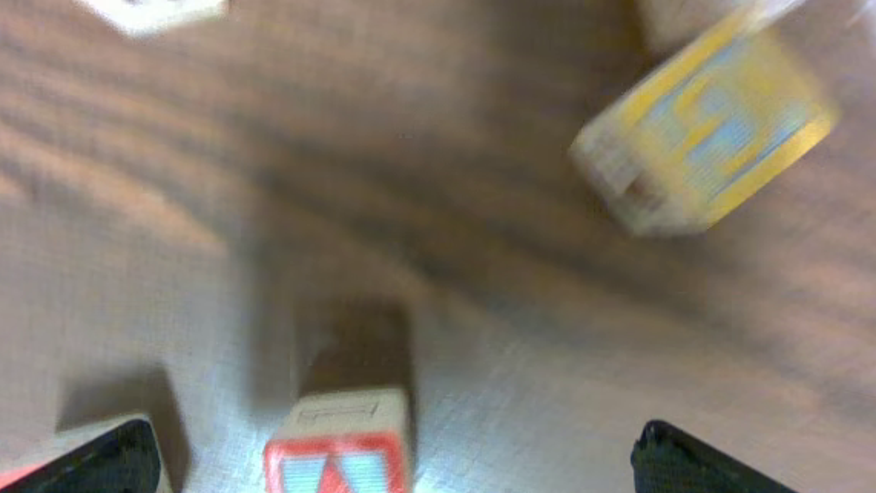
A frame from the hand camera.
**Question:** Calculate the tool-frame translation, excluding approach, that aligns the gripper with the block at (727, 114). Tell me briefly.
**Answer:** Shift 2.6 in to the right and 2.3 in up.

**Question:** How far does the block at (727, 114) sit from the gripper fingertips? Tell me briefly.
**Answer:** Looks like 3.7 in.

